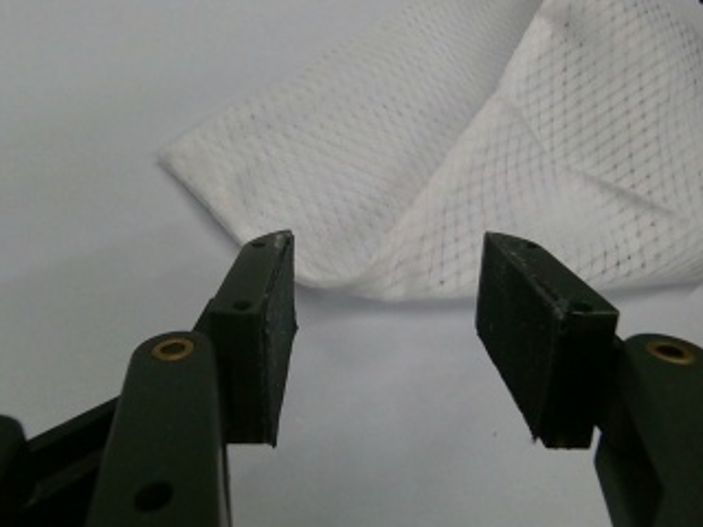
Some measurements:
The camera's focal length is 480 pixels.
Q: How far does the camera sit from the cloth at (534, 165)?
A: Around 216 millimetres.
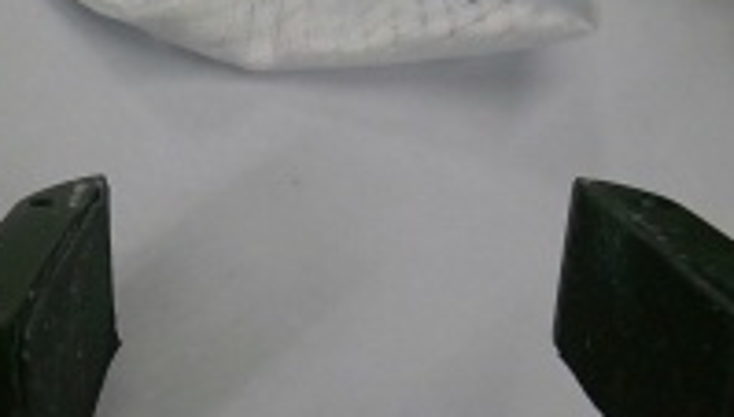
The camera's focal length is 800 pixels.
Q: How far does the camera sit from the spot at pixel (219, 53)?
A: Around 150 millimetres.
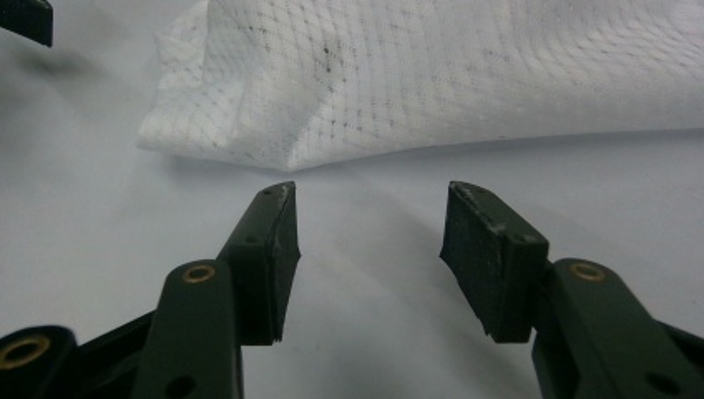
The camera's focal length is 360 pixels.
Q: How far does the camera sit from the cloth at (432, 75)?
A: Around 133 millimetres.
